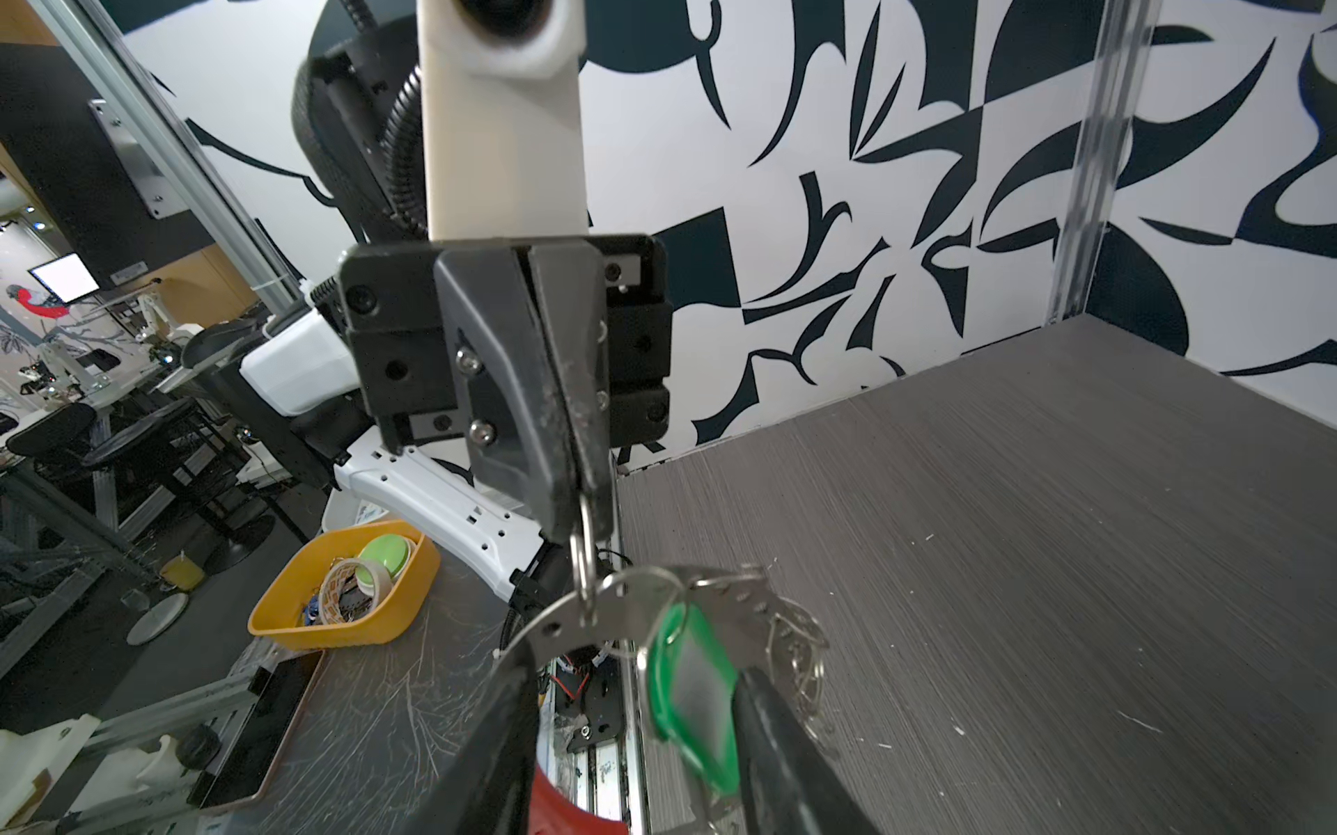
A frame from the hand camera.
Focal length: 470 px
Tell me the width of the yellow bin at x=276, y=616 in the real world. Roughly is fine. Roughly 255 mm.
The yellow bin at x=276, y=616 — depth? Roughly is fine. Roughly 660 mm.
